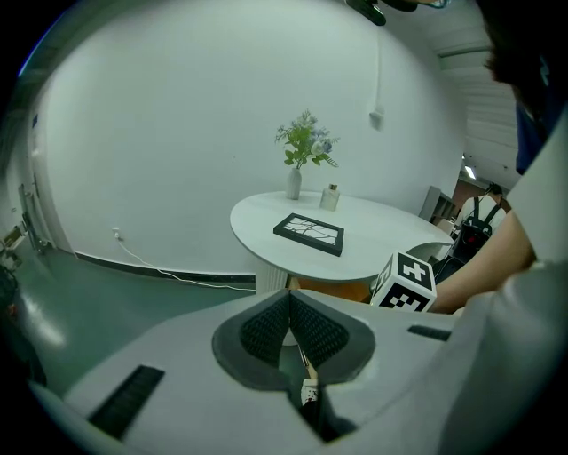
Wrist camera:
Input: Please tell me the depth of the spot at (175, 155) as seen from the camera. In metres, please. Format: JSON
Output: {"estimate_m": 0.523}
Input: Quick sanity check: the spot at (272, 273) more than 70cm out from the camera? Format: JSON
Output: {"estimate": false}
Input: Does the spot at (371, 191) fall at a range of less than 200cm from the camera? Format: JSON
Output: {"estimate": true}
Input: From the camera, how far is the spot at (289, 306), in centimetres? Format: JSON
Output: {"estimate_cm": 9.9}
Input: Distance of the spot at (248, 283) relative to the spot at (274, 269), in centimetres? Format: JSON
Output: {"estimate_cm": 77.7}
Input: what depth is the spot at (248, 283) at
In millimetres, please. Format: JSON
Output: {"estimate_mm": 1013}
